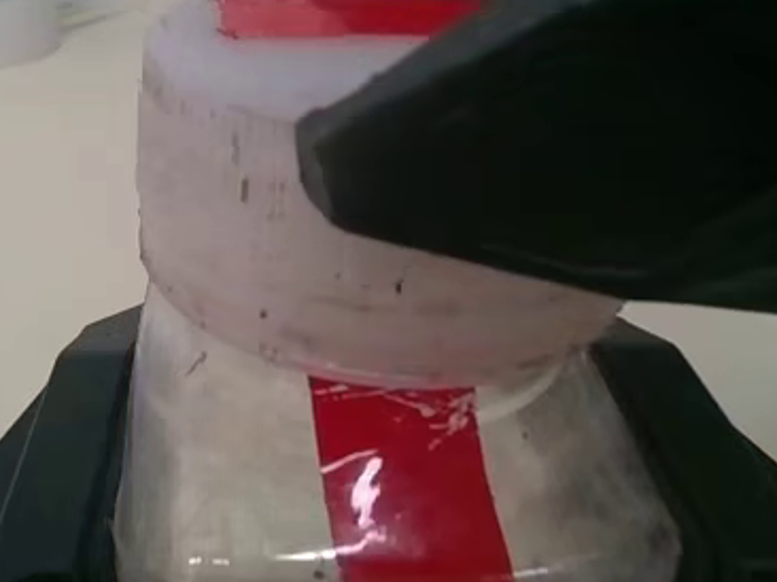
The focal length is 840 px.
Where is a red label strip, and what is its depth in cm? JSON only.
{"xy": [419, 544], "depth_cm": 5.6}
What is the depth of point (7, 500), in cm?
6.3
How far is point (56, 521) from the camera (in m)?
0.060
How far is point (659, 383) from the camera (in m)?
0.070
